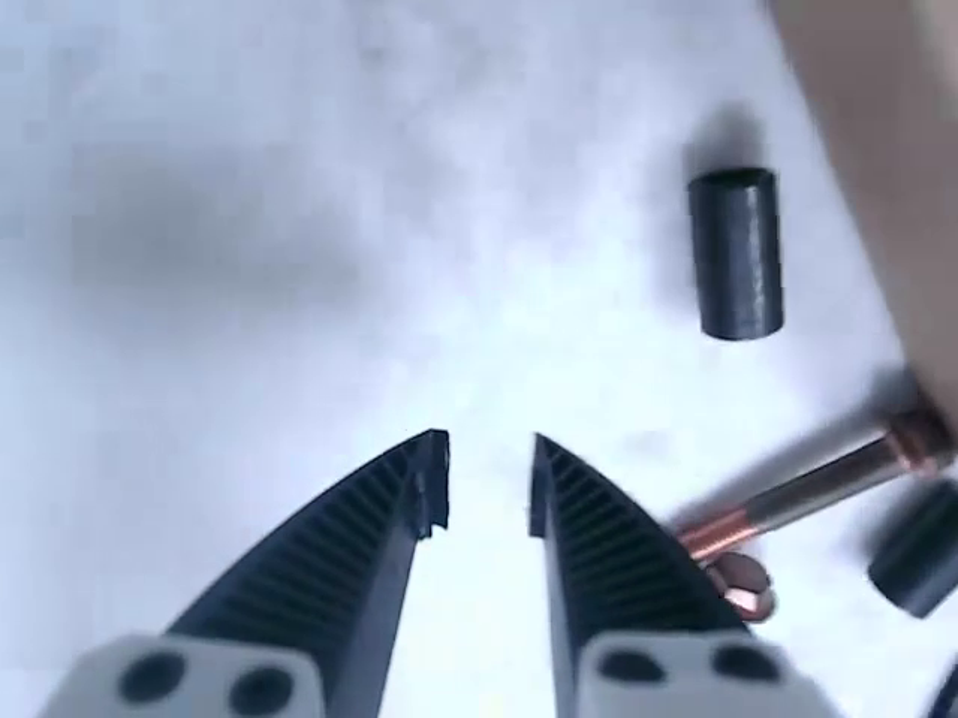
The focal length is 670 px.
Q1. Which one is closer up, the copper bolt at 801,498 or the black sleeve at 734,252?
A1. the black sleeve

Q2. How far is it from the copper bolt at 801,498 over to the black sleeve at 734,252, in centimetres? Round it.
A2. around 7 centimetres

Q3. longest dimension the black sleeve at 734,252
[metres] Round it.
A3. around 0.04 metres

